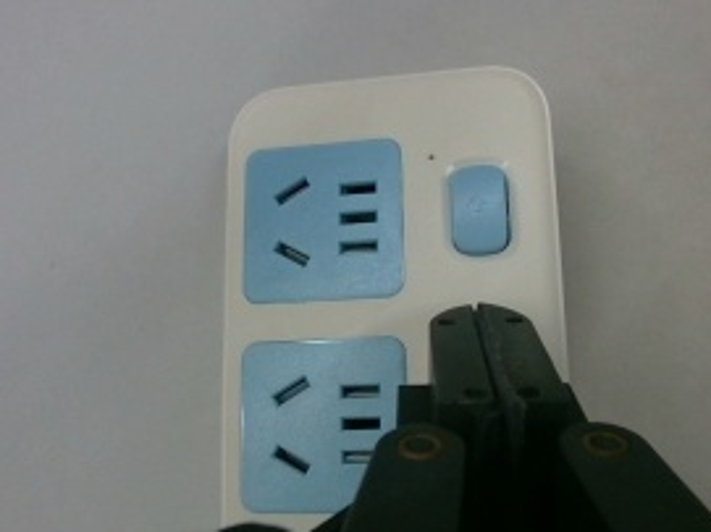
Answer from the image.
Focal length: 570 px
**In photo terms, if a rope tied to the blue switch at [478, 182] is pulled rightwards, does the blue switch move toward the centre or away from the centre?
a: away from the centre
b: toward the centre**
a

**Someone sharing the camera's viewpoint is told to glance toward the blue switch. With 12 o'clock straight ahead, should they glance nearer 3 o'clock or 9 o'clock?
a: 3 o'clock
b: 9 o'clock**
a

